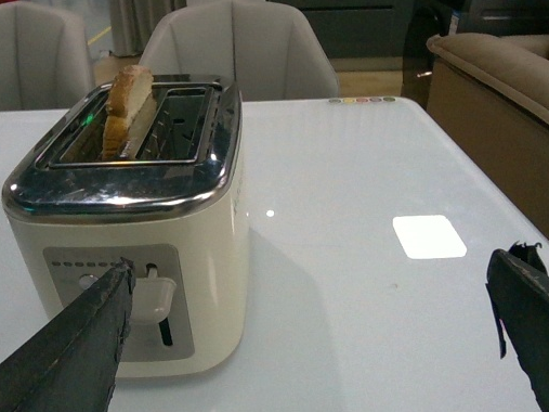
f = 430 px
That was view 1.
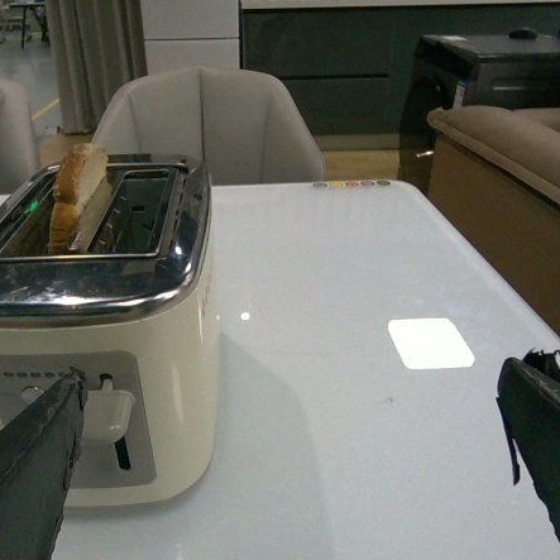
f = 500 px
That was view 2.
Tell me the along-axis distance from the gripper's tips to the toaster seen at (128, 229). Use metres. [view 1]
0.125 metres
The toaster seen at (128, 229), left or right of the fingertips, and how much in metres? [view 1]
left by 0.085 metres
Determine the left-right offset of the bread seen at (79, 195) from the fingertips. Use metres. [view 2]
left by 0.110 metres
